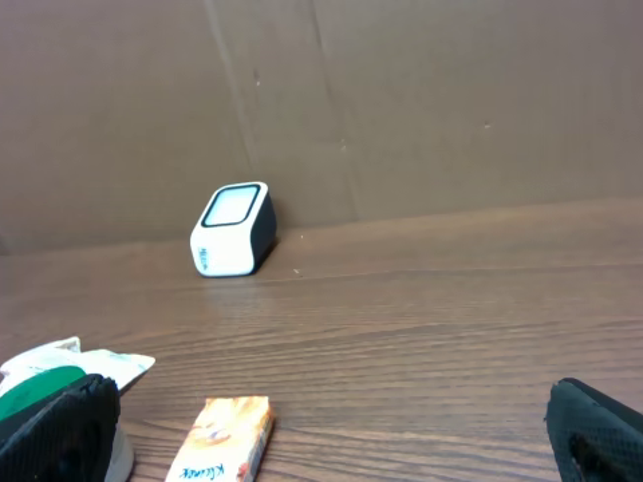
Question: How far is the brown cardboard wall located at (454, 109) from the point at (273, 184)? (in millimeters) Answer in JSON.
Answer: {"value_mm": 288}

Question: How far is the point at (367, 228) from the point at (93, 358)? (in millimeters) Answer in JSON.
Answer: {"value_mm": 379}

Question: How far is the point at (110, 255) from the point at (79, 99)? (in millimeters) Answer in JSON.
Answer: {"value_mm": 259}

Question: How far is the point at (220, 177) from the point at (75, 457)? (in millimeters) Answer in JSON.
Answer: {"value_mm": 646}

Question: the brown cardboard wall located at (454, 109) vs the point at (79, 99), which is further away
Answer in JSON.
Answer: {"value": "point at (79, 99)"}

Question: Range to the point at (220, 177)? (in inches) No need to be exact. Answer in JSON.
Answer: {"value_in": 28}

